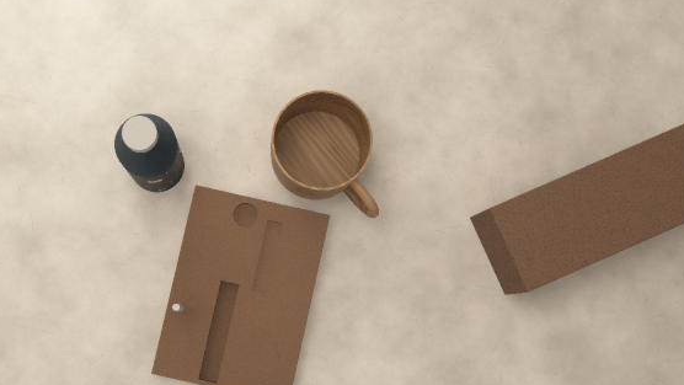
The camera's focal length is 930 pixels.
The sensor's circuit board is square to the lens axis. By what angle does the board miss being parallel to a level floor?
Approximately 10 degrees.
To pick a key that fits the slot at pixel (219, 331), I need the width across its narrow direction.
Approximately 19 mm.
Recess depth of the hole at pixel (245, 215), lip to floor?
Approximately 7 mm.
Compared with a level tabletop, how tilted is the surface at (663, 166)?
Approximately 0 degrees.
